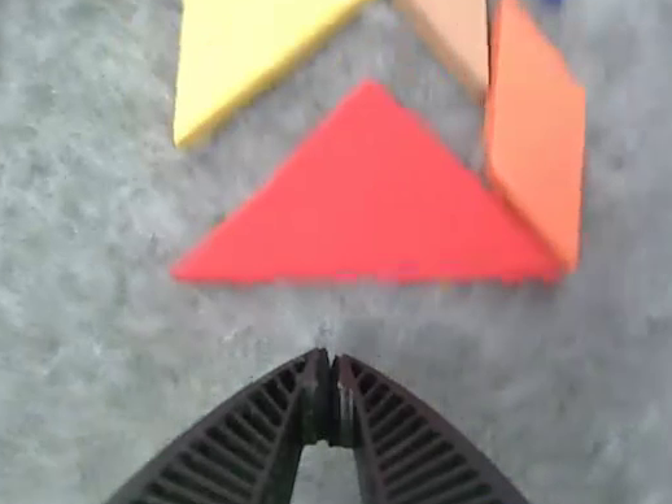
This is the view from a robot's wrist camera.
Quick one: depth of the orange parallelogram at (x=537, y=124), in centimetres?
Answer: 14.6 cm.
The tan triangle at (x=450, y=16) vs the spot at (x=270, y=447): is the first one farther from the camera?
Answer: Yes.
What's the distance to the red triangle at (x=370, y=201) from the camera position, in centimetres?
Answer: 14.1 cm.
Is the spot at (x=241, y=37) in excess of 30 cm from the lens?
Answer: No.
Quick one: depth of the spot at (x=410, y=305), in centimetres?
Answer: 14.5 cm.
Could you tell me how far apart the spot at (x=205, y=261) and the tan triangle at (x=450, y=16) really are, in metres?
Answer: 0.086 m.
